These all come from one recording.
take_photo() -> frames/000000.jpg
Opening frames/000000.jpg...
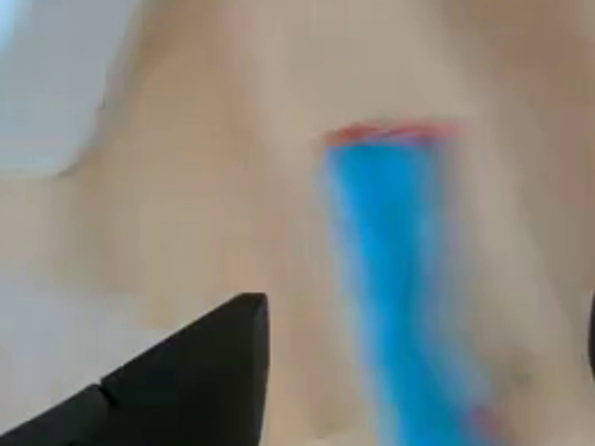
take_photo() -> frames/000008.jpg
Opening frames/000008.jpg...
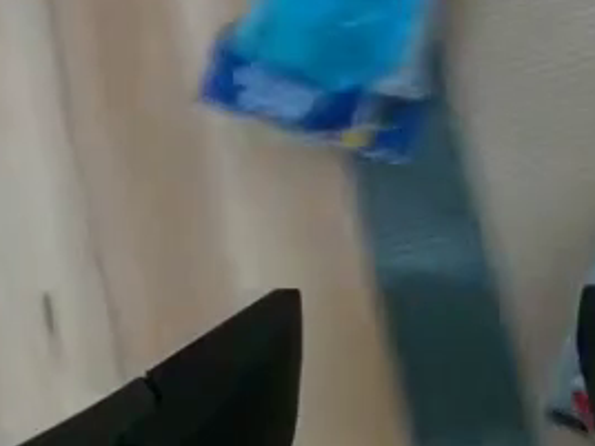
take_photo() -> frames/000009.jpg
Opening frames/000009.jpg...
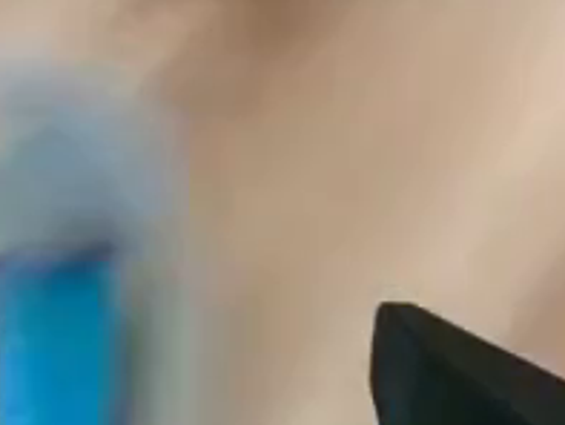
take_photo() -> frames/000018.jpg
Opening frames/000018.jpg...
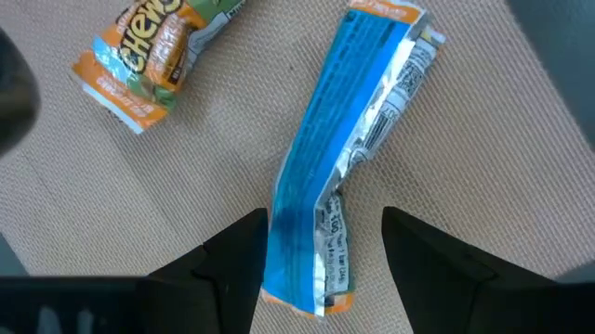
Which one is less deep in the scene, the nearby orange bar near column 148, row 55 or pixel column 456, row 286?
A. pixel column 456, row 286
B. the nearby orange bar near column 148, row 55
A. pixel column 456, row 286
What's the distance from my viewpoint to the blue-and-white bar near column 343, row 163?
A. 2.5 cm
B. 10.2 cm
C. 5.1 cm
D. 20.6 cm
B. 10.2 cm
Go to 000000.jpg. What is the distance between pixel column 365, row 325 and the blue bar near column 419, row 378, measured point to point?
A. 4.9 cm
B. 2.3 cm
B. 2.3 cm
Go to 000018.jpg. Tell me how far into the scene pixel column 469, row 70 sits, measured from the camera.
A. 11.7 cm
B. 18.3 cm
A. 11.7 cm
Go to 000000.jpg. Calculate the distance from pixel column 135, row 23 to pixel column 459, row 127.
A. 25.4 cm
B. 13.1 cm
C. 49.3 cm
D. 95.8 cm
B. 13.1 cm
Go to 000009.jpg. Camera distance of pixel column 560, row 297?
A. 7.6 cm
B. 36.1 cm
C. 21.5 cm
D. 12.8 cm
C. 21.5 cm
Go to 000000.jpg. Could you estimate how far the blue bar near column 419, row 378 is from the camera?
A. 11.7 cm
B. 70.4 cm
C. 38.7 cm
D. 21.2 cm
D. 21.2 cm
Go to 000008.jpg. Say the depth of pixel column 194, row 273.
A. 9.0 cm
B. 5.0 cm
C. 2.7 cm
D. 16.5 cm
D. 16.5 cm
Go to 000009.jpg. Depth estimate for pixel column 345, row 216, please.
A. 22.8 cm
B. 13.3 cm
A. 22.8 cm
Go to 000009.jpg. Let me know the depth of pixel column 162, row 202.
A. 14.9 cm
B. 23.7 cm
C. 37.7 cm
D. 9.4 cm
B. 23.7 cm
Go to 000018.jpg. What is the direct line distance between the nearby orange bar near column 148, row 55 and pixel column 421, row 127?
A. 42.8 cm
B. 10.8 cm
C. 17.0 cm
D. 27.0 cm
B. 10.8 cm
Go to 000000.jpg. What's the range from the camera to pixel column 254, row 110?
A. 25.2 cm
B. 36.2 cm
A. 25.2 cm
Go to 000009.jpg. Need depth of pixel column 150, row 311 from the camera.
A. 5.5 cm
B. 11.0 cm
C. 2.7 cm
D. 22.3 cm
D. 22.3 cm
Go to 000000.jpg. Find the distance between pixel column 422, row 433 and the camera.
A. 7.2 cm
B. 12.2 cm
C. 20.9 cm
C. 20.9 cm
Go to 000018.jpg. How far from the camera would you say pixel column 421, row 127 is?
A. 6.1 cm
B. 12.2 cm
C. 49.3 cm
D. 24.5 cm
B. 12.2 cm
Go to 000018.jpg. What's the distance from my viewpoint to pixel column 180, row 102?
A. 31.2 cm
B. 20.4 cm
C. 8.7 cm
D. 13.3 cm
D. 13.3 cm
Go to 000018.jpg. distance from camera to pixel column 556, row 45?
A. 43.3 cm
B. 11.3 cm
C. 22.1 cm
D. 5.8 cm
B. 11.3 cm
